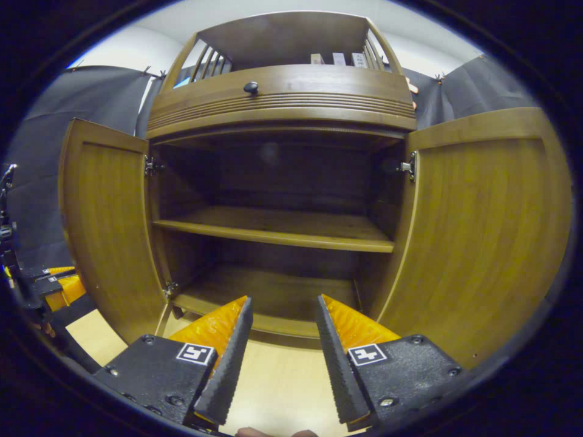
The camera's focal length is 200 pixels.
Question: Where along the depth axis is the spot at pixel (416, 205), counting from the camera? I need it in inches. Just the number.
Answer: 9.6

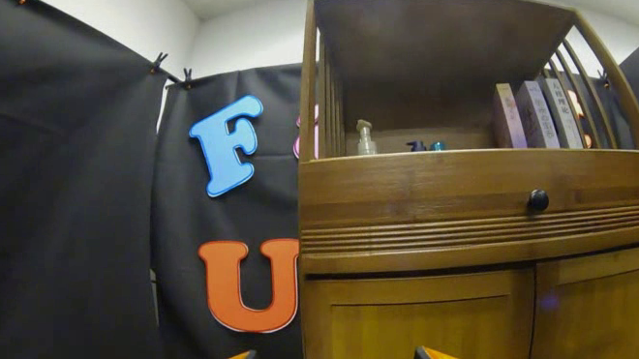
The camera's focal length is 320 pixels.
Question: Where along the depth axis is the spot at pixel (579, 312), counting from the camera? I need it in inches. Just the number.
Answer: 9.5

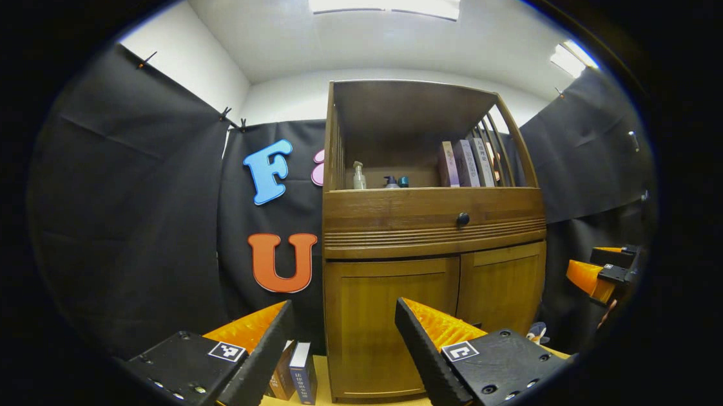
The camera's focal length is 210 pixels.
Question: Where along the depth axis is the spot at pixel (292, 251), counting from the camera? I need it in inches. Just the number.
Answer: 29.7

